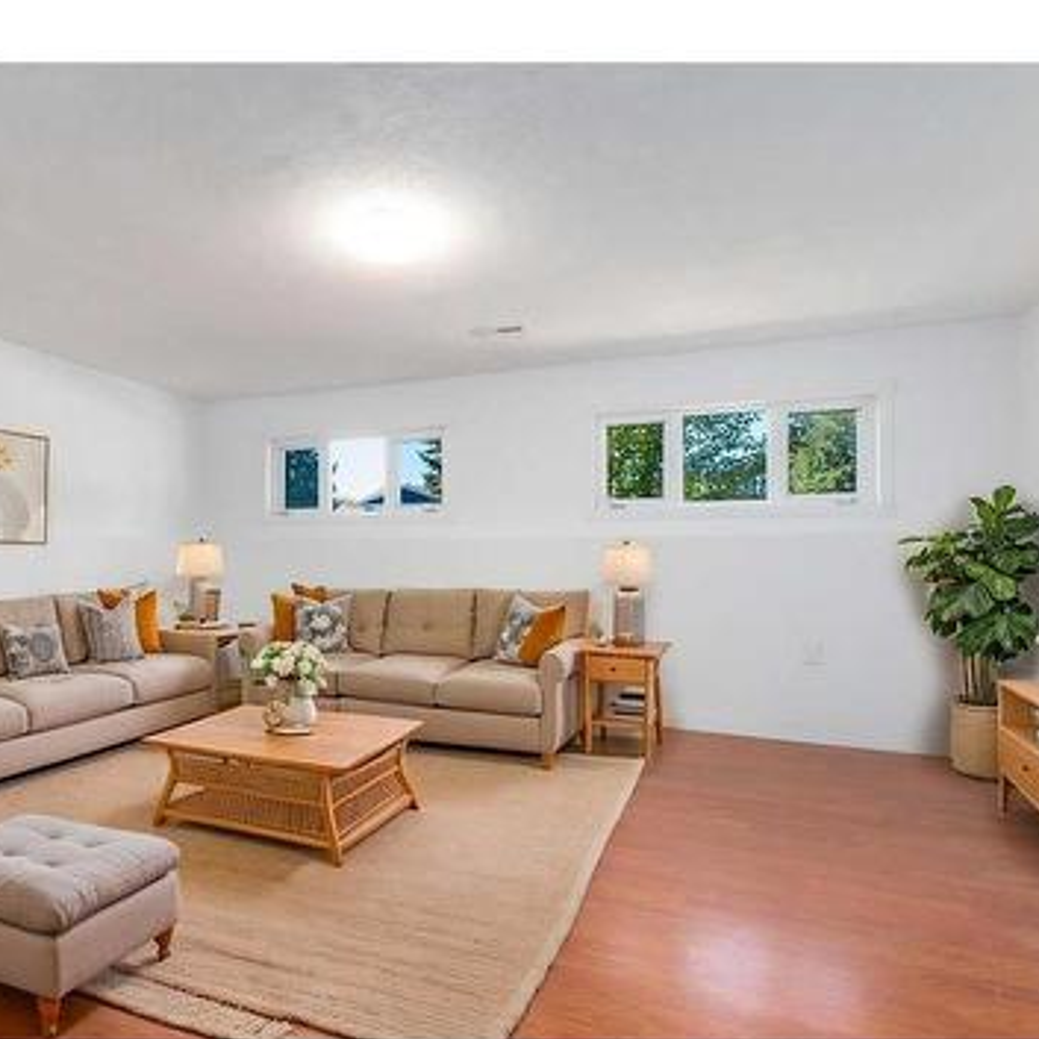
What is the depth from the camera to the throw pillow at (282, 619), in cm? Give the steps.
Edges: (284, 591), (283, 641)
Physical span parallel to the image plane ≈ 34.5 cm
Apparent span = √((284 - 283)² + (641 - 591)²) = 50 px
Focal length ≈ 740 px
Distance = focal length × physical span / apparent span = 740 × 34.5 / 50 = 510.6 cm
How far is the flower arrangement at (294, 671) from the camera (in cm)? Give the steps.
Edges: (249, 666), (329, 666)
Physical span parallel to the image plane ≈ 34.8 cm
Apparent span = 329 - 249 = 80 px
Distance = focal length × physical span / apparent span = 740 × 34.8 / 80 = 321.9 cm
